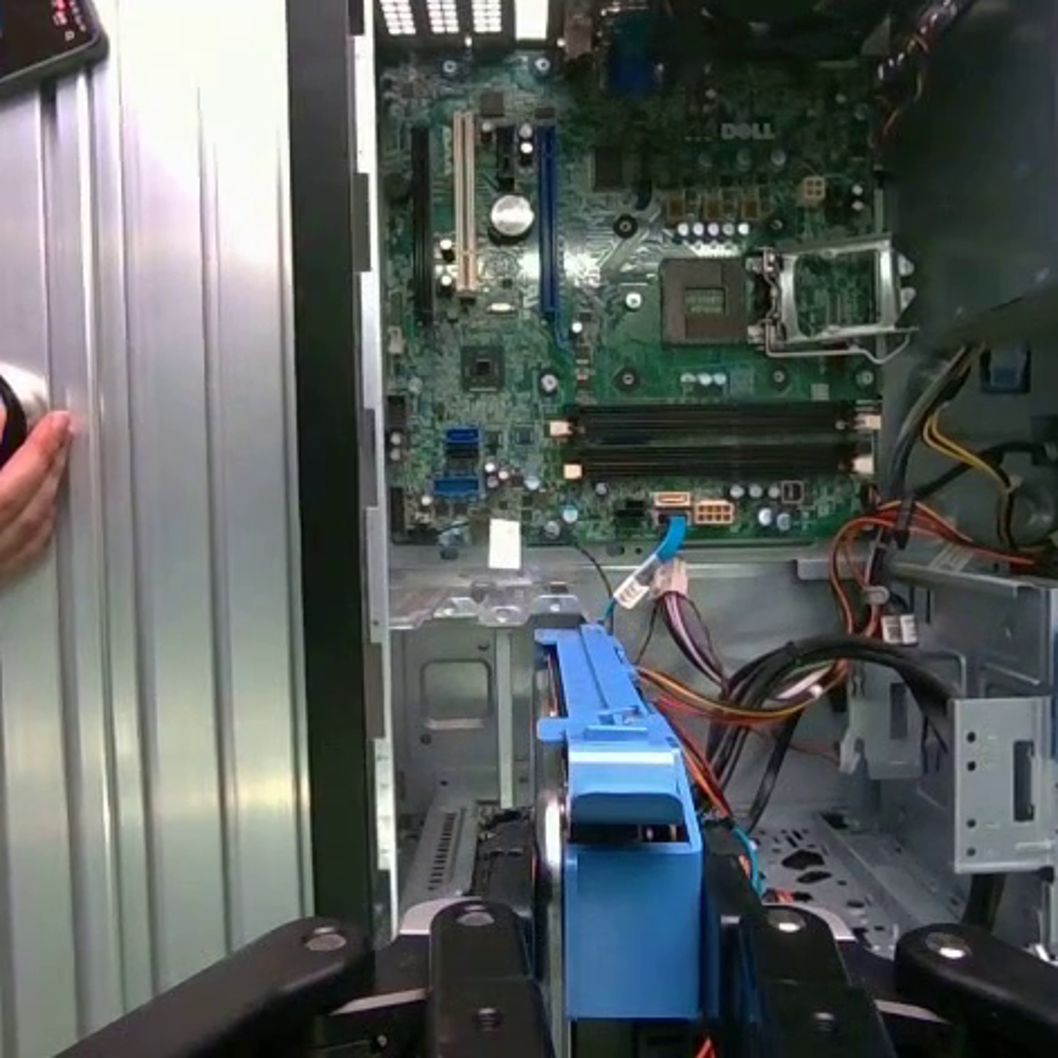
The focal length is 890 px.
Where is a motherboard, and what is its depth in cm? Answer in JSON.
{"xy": [639, 322], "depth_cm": 43.8}
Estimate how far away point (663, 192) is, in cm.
43.6
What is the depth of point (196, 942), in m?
0.458
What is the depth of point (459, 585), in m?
0.437
